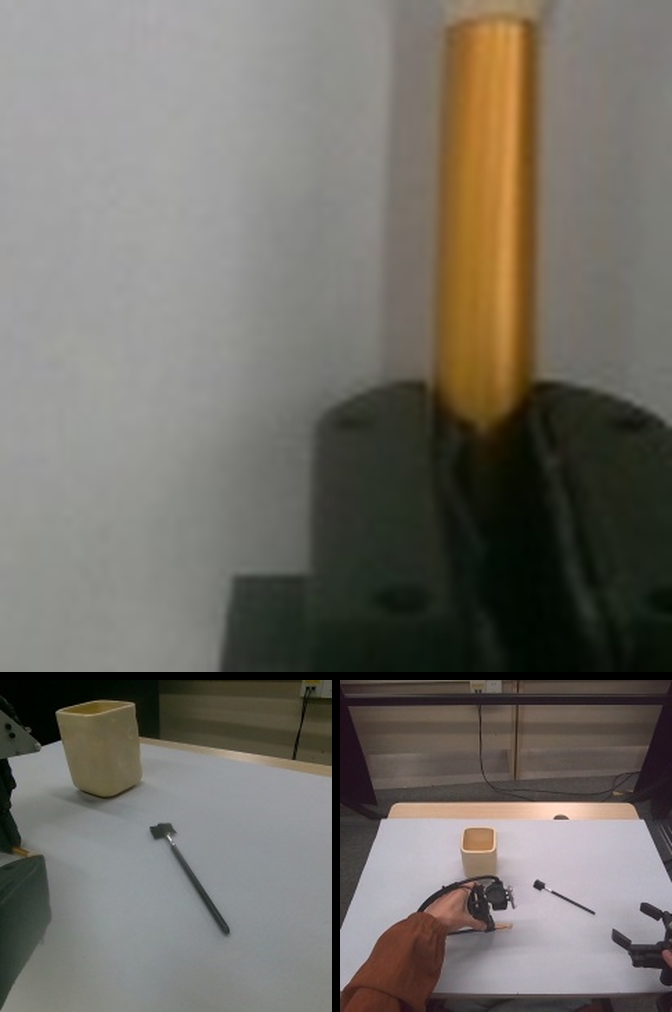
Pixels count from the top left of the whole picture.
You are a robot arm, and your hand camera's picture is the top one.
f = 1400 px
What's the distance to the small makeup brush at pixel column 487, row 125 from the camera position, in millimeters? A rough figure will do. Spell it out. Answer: ninety-three millimetres
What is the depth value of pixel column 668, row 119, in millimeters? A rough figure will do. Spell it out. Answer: one hundred five millimetres
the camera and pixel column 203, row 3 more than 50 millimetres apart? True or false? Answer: true
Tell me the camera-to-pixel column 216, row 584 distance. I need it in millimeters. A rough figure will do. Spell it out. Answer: one hundred six millimetres
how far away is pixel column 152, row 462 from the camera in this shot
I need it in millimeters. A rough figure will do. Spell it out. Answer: one hundred five millimetres
